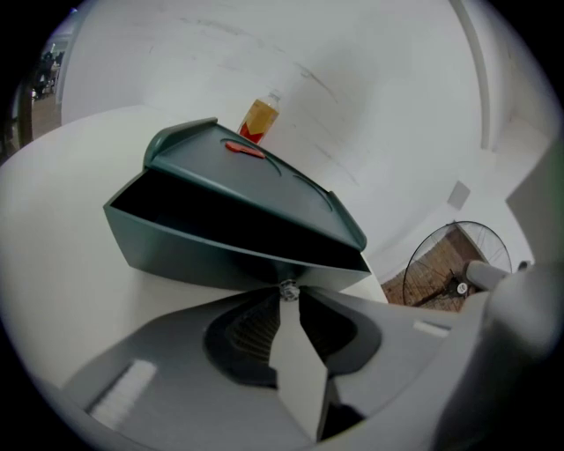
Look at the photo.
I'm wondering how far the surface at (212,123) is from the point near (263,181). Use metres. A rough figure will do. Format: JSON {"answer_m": 0.11}
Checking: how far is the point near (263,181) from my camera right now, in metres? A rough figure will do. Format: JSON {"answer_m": 0.12}
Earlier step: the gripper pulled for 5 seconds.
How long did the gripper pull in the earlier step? 5 seconds
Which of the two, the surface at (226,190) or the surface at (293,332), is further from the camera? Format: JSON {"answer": "surface at (293,332)"}
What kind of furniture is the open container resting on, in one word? Table
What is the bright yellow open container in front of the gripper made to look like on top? It's dark green, not yellow
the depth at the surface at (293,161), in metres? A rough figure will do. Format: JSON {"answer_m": 0.41}
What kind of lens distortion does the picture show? Wide-angle fisheye distortion
